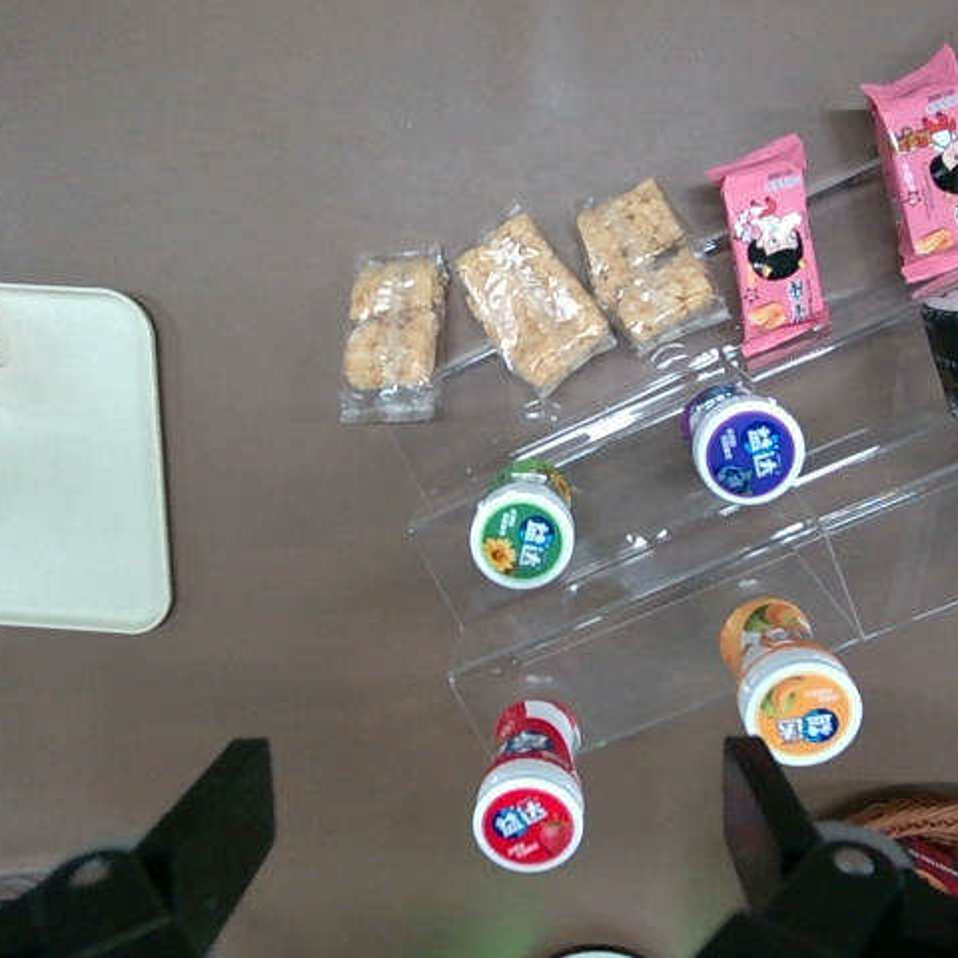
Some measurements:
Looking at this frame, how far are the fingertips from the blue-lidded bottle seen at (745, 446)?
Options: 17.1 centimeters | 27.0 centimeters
27.0 centimeters
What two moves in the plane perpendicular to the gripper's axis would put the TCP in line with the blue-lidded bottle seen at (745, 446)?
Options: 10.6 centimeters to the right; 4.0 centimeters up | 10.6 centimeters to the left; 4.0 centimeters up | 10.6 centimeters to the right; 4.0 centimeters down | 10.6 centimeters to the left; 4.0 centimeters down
10.6 centimeters to the right; 4.0 centimeters up
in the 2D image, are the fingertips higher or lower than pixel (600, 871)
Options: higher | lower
higher
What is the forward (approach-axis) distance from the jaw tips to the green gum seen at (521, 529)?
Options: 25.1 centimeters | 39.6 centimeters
25.1 centimeters
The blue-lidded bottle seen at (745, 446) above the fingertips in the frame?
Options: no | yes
yes
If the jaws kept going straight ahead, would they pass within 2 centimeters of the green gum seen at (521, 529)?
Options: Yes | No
Yes
